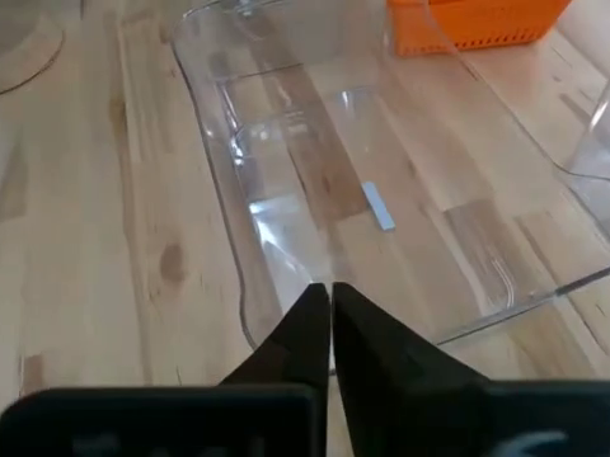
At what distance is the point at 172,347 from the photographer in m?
0.273

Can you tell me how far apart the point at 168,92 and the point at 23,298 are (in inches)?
8.86

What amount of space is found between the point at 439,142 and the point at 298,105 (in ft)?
0.416

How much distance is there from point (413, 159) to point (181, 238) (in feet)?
0.631

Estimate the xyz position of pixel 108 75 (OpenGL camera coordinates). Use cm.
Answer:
(-20.6, 16.0, -42.2)

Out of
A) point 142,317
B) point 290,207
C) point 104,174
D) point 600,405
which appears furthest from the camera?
point 104,174

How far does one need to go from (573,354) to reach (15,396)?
1.165ft

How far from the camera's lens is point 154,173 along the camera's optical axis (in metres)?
0.350

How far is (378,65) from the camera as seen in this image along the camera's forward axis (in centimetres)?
38.7

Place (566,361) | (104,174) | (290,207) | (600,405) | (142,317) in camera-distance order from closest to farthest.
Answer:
1. (600,405)
2. (566,361)
3. (142,317)
4. (290,207)
5. (104,174)

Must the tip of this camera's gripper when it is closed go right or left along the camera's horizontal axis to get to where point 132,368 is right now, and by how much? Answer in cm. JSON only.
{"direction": "left", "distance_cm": 12.1}

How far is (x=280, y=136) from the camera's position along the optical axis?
356 millimetres

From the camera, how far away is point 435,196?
0.311 m

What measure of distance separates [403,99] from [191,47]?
0.757 feet

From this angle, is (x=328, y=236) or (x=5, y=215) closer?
(x=328, y=236)

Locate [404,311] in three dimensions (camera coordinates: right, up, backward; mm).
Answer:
(65, -54, -270)

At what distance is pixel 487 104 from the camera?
350mm

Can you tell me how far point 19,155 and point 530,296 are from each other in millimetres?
443

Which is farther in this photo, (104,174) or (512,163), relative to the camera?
(104,174)

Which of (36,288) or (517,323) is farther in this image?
(36,288)

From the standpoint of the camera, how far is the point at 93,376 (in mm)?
268

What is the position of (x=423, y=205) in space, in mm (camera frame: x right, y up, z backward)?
(88, 17, -308)

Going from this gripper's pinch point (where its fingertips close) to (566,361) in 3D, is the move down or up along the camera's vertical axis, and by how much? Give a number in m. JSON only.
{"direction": "down", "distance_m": 0.060}

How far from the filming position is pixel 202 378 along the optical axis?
261 mm

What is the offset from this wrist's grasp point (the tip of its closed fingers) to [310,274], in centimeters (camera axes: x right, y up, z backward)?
(-0.3, -1.3, -18.0)

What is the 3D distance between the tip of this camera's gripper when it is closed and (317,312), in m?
0.026

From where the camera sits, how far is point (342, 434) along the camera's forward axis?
0.237 metres
